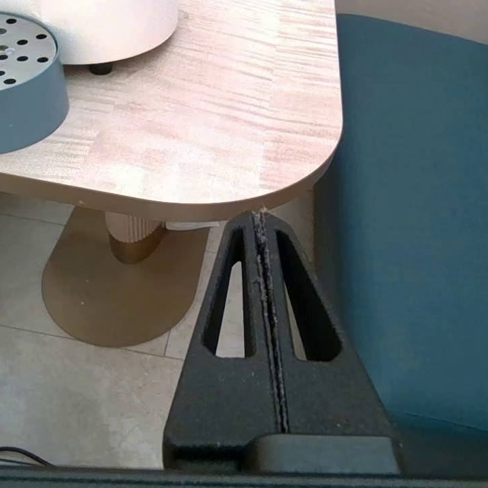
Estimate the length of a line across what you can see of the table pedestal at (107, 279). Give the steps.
Actual size ~ 39.5 cm
Endpoints: (44, 269), (194, 293)
Apparent size = sqrt((194 - 44)**2 + (293 - 269)**2) = 152 px
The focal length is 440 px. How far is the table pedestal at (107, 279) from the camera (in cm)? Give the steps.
Distance = focal length * actual size / apparent size = 440 * 39.5 / 152 = 114.3 cm
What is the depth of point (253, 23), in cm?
48.9
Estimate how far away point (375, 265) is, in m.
0.67
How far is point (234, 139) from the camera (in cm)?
34.6
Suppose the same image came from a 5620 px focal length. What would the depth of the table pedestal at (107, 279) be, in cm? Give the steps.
Distance = focal length * actual size / apparent size = 5620 * 39.5 / 152 = 1460.5 cm
